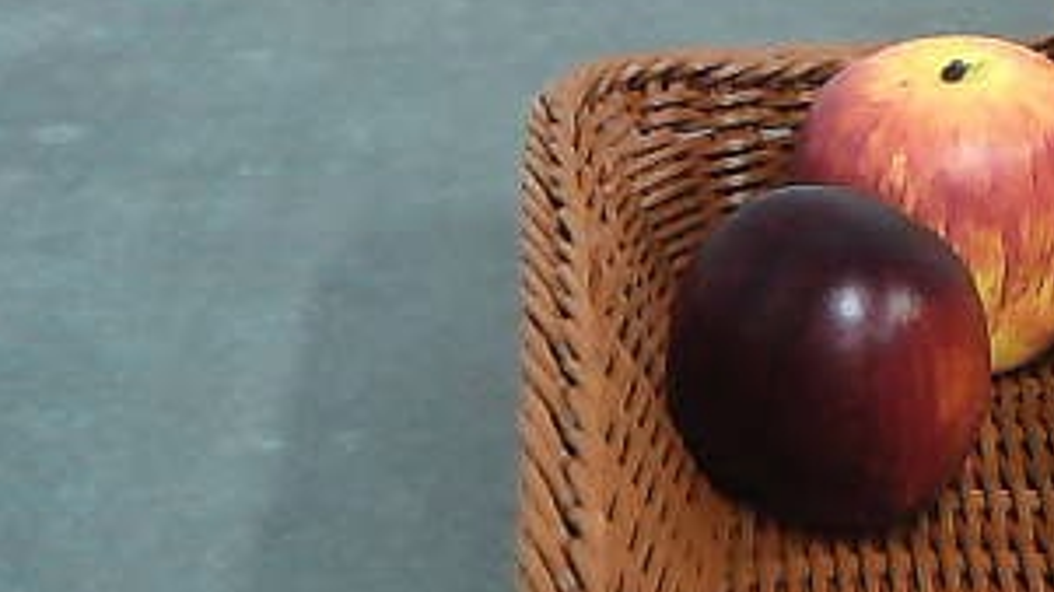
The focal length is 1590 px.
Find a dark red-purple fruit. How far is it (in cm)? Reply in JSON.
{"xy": [828, 331], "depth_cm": 29.3}
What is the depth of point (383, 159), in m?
0.502
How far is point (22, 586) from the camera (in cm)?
32.9
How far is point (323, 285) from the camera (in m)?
0.434
